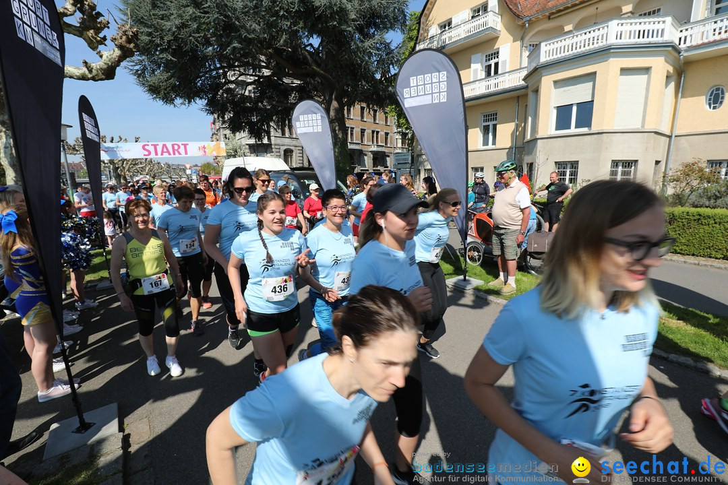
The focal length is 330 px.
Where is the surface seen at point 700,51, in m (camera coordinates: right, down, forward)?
(14.27, -8.11, 13.98)

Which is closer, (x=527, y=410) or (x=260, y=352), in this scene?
(x=527, y=410)

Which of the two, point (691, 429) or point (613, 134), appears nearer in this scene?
point (691, 429)

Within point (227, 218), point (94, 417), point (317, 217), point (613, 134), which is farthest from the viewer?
point (613, 134)

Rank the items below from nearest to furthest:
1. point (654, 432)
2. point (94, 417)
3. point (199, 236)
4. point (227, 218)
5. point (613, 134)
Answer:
point (654, 432) < point (94, 417) < point (227, 218) < point (199, 236) < point (613, 134)

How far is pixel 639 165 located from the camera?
1462 cm

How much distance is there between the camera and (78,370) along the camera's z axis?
408cm

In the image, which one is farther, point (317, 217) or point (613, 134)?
point (613, 134)

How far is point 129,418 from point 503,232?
5.80m

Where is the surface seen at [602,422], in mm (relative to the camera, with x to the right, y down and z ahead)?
(914, 689, 1264)

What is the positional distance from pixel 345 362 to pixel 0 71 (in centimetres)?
297

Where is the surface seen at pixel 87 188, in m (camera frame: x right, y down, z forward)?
(-12.00, -2.32, 14.29)

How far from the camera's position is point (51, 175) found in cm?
278

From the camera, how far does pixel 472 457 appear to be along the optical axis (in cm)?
263

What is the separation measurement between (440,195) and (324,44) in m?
16.0

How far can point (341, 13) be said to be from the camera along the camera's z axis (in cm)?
1510

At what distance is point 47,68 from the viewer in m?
2.74

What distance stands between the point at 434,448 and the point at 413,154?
26.6 meters

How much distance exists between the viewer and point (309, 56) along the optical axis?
1798cm

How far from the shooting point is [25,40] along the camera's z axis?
7.99 ft

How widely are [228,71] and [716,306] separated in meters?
22.8

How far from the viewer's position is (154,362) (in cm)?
388

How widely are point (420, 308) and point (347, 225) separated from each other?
182 centimetres
